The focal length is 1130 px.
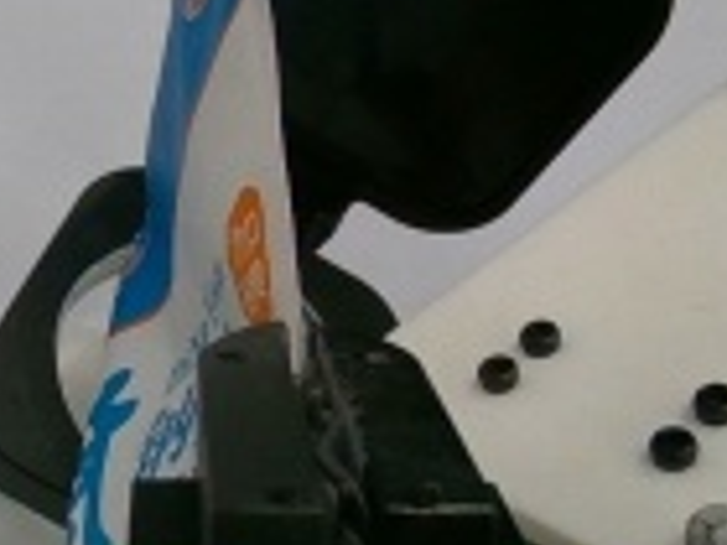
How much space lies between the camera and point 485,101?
214 mm

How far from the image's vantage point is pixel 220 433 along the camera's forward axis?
0.09 metres

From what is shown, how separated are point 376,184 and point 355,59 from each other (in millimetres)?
27

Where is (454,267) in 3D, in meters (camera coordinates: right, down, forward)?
(0.027, -0.001, 0.360)

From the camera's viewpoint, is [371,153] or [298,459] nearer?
[298,459]

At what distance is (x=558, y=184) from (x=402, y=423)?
308mm

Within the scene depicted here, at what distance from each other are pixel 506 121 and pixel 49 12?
7.18 inches

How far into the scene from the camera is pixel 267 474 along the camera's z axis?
0.280ft

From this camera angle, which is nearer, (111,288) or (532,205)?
(111,288)

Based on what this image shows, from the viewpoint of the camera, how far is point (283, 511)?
8.1 cm

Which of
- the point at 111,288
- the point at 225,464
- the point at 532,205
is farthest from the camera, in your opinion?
the point at 532,205

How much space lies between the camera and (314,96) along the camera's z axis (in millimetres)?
220

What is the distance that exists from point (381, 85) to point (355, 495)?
0.450 ft

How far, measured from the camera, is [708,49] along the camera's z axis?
1.536 ft

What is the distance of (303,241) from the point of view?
0.24m

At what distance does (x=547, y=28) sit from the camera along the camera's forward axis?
0.20m

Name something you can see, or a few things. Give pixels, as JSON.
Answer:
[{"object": "pouch", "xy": [205, 225]}]

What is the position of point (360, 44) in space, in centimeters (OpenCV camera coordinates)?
(-0.1, -4.1, 21.2)
